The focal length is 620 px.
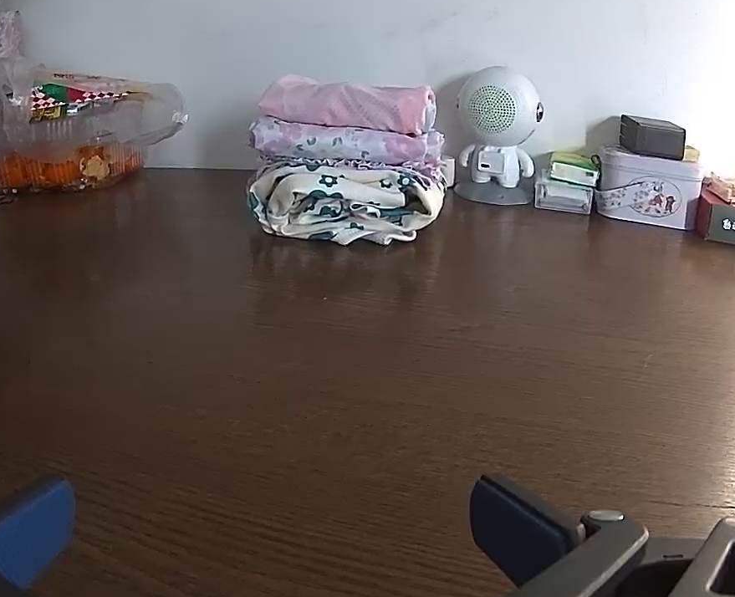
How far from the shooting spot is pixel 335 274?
431 millimetres

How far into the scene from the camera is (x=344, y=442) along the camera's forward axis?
25.8 cm

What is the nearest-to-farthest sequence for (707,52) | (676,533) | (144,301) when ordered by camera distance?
(676,533), (144,301), (707,52)

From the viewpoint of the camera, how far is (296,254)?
0.464 m

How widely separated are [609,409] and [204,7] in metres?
0.649

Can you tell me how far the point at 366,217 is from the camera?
476mm

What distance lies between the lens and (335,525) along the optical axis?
0.213m

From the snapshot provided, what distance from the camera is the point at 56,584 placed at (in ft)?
0.569

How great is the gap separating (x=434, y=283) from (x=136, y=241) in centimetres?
25.2

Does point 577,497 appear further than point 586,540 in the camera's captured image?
Yes

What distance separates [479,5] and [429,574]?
0.586 metres

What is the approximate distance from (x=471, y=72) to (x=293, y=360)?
0.449 m

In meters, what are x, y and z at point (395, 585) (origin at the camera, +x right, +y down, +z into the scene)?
(0.011, 0.092, 0.187)

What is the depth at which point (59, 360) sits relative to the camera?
0.312 meters

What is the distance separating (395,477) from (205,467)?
0.249ft

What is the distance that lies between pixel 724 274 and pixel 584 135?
0.240m

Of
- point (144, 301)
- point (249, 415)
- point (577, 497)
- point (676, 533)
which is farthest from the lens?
point (144, 301)

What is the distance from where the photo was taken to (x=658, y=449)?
0.254 meters

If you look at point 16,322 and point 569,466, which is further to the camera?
point 16,322

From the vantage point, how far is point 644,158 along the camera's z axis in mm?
549

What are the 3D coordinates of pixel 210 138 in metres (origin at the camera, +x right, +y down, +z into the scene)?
(-0.192, -0.202, 0.748)

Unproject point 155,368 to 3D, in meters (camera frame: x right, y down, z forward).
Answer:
(-0.109, 0.036, 0.308)

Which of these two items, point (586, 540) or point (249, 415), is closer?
point (586, 540)
